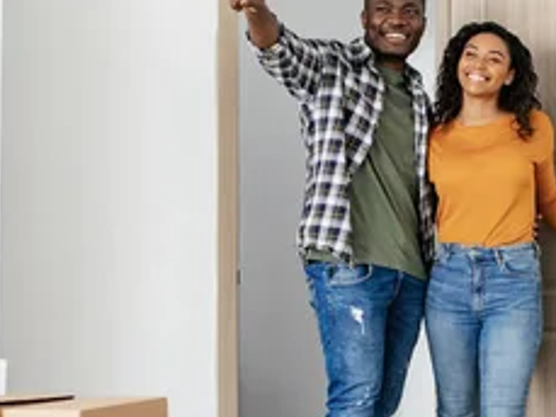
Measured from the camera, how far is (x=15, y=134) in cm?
432

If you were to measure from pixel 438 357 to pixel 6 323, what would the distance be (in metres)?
1.08

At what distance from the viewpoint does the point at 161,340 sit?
14.6ft

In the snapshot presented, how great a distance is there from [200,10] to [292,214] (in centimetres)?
170

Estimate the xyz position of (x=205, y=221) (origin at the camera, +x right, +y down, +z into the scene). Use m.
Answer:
(-0.19, 0.04, 4.51)

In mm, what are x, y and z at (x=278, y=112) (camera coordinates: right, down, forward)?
(2, -342, 6149)

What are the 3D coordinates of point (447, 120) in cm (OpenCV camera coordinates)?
(44, -23, 439)

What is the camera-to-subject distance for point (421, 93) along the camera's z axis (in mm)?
4398

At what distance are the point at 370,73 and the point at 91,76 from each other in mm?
710

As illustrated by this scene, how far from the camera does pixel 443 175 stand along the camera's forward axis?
14.1 ft

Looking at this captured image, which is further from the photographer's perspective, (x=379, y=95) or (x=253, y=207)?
(x=253, y=207)

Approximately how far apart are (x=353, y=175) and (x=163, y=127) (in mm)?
540

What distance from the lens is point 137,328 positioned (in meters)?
4.42

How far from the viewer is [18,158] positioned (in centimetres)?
432

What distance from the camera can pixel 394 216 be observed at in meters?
4.30

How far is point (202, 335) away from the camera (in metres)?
4.49

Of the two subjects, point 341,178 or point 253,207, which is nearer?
point 341,178

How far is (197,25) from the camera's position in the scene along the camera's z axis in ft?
14.9

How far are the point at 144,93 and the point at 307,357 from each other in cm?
186

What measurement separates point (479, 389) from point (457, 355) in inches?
8.0
